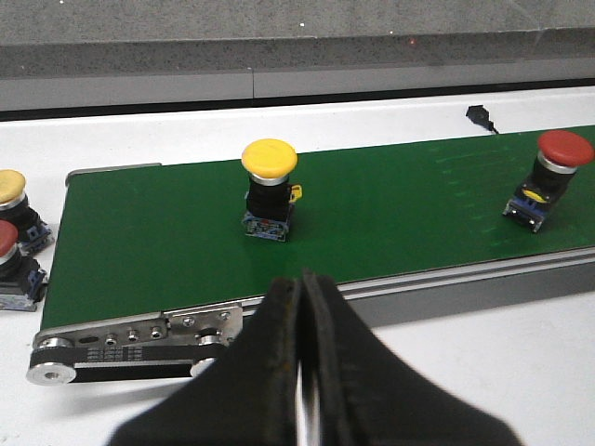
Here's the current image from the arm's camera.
**Question:** the yellow button at (270,158), width
Answer in mm. Answer in JSON.
**Answer:** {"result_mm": 38}

**Question:** What's the distance to the red button at (562,148) from the camera position? Answer in mm. Answer in JSON.
**Answer:** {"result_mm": 337}

**Question:** Find the distance between the yellow button at (270,158) and the camera. Answer in mm. Answer in JSON.
**Answer:** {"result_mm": 313}

